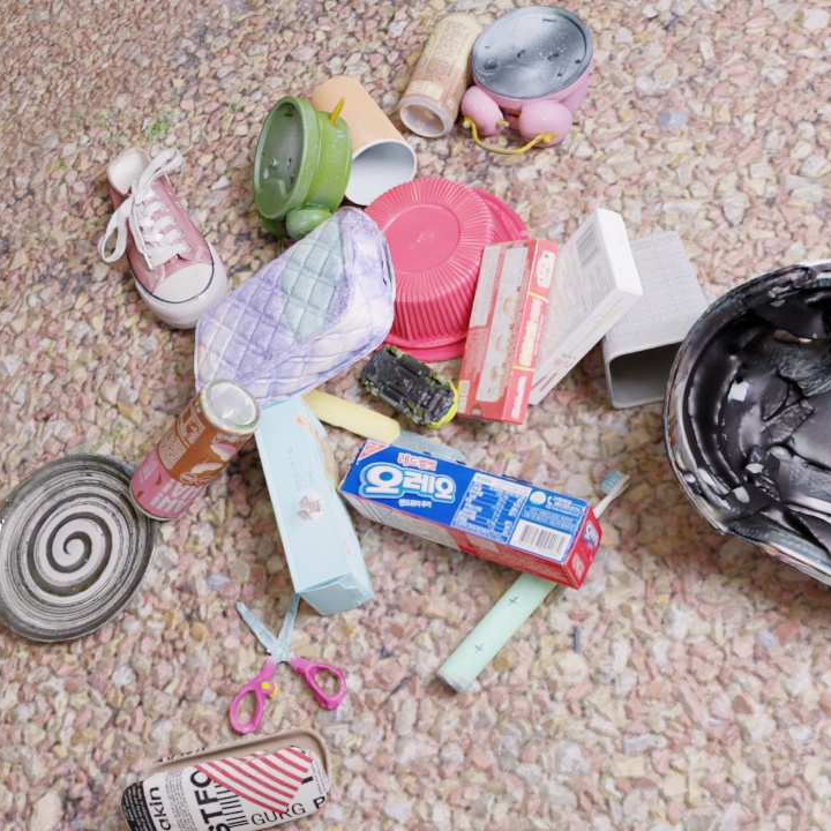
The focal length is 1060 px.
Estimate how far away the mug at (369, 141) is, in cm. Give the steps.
Edge pixels: (333, 76), (377, 198)
Real span across the view ≈ 12.9 cm
Apparent span = √((377 - 333)² + (198 - 76)²) = 130 px
Depth = focal length × real span / apparent span = 1060 × 12.9 / 130 = 105.2 cm
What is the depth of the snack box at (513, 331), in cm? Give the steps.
Edge pixels: (524, 239), (488, 421)
Real span across the view ≈ 15.6 cm
Apparent span = √((524 - 488)² + (421 - 239)²) = 186 px
Depth = focal length × real span / apparent span = 1060 × 15.6 / 186 = 88.9 cm
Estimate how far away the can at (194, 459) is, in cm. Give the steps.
Edge pixels: (245, 389), (140, 511)
Real span across the view ≈ 13.8 cm
Apparent span = √((245 - 140)² + (511 - 389)²) = 161 px
Depth = focal length × real span / apparent span = 1060 × 13.8 / 161 = 90.9 cm
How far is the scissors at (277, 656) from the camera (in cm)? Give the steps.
Edge pixels: (241, 602), (241, 734)
Real span across the view ≈ 10.9 cm
Apparent span = 734 - 602 = 132 px
Depth = focal length × real span / apparent span = 1060 × 10.9 / 132 = 87.5 cm
